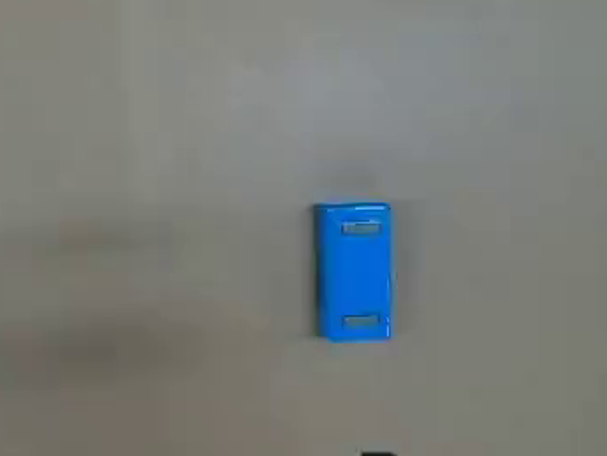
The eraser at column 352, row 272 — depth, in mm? 539 millimeters
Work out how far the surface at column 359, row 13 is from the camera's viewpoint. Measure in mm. 544 millimeters
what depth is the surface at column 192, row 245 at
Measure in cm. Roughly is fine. 55 centimeters
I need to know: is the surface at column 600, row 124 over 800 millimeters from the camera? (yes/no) No
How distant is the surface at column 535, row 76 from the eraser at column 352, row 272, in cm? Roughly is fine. 21 centimeters
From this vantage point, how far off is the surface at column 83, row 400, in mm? 551 millimeters
